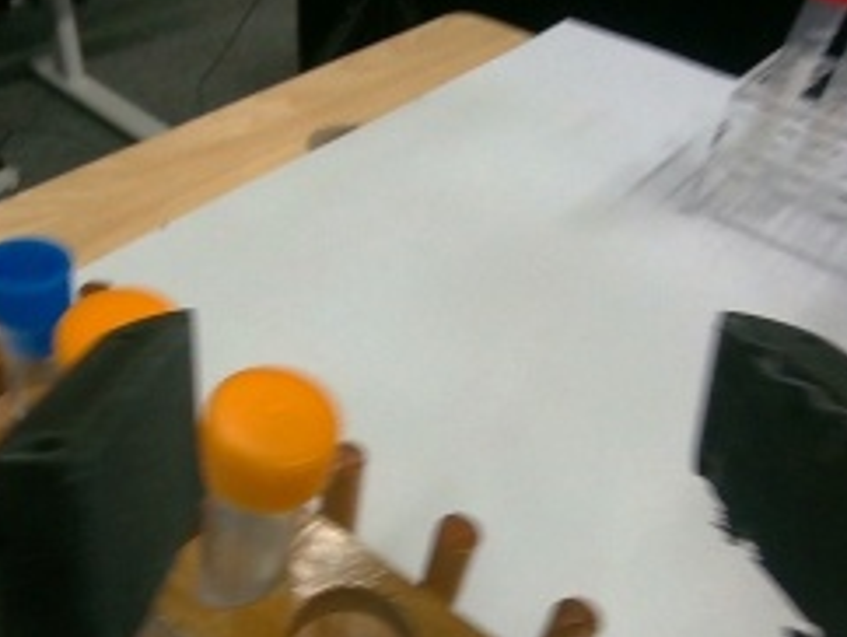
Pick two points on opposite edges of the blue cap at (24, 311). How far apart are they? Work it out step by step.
True size ~ 2.2 cm
Edge pixels: (24, 239), (24, 355)
Apparent size = 355 - 239 = 116 px
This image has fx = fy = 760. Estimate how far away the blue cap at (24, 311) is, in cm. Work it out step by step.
Distance from the camera = focal length * true size / apparent size = 760 * 2.2 / 116 = 14.4 cm
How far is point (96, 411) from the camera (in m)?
0.072
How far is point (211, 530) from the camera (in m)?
0.124
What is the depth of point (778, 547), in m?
0.081
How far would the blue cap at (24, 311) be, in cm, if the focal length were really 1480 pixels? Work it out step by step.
Distance from the camera = focal length * true size / apparent size = 1480 * 2.2 / 116 = 28.1 cm
